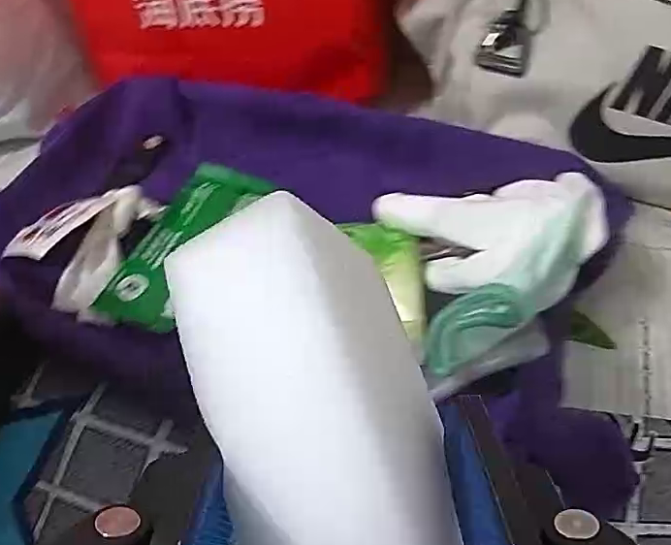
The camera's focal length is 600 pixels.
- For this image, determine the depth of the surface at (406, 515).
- About 0.091 meters.
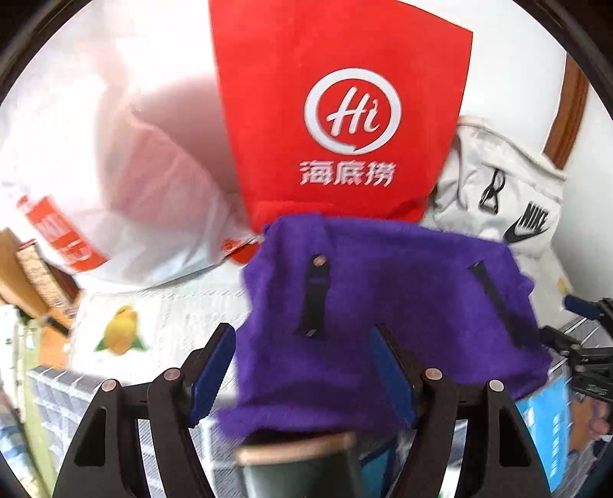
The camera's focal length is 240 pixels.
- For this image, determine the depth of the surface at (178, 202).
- About 0.187 meters.
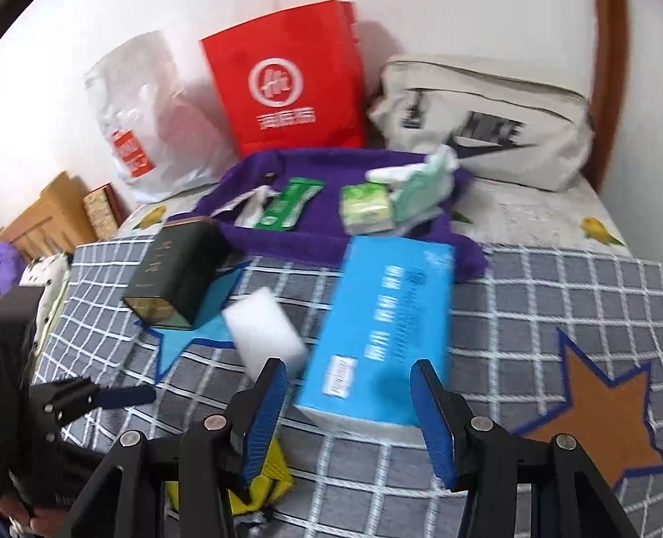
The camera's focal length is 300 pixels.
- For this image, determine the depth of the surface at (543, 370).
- About 0.195 meters.
